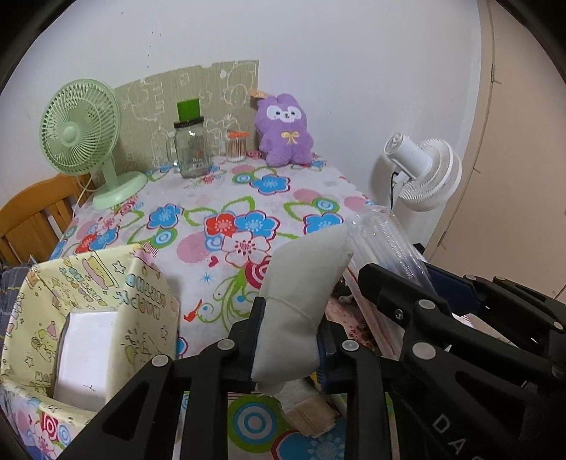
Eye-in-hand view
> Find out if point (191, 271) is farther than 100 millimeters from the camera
Yes
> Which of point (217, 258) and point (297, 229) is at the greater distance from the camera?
Point (297, 229)
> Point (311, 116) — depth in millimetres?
Approx. 573 millimeters
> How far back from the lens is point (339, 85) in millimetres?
Approx. 518 millimeters
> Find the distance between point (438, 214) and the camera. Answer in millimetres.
Approx. 1078 millimeters
